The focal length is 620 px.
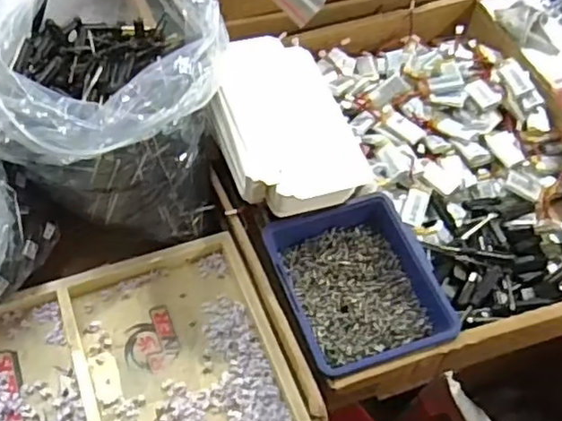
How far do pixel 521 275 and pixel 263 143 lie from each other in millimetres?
262

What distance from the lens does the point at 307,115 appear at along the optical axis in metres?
0.540

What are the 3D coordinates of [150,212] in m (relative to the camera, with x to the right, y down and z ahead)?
(-0.116, 0.002, 0.532)

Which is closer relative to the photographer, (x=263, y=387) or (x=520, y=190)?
(x=263, y=387)

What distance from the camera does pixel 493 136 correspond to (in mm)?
668

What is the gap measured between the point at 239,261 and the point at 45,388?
7.89 inches

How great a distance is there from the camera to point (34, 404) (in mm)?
492

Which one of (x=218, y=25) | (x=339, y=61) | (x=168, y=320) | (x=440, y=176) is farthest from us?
(x=339, y=61)

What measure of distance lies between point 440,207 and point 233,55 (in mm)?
243

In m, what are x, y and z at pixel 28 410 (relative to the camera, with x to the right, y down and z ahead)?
(-0.209, 0.166, 0.488)

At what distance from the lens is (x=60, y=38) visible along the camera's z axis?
0.571 meters

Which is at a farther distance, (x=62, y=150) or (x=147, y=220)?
(x=147, y=220)

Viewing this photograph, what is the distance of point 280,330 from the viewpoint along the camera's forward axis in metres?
0.520

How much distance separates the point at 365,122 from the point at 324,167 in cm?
14.6

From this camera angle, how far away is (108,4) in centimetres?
74.1

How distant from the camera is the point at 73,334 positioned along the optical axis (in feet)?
1.679

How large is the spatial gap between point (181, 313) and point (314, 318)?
119mm

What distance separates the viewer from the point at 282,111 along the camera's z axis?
0.539 m

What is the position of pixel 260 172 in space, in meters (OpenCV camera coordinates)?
(-0.019, -0.031, 0.507)

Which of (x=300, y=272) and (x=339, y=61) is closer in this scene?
(x=300, y=272)

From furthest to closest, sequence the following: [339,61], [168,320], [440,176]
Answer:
[339,61]
[440,176]
[168,320]

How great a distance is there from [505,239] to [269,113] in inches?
9.88

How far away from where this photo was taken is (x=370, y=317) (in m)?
0.549
